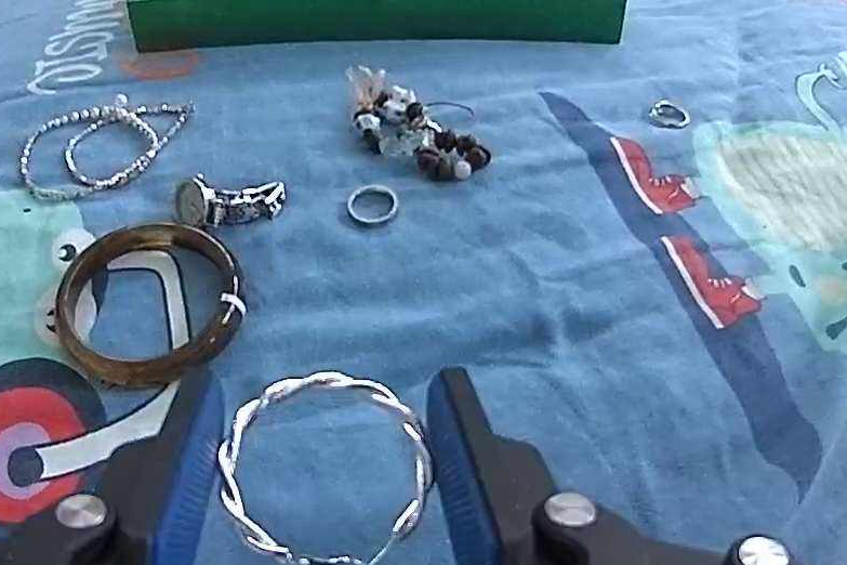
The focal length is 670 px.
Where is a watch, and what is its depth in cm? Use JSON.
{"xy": [229, 200], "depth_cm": 28.5}
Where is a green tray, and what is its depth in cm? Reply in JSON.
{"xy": [381, 22], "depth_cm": 37.3}
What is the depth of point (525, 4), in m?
0.36
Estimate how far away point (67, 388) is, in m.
0.23
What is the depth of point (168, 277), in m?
0.26
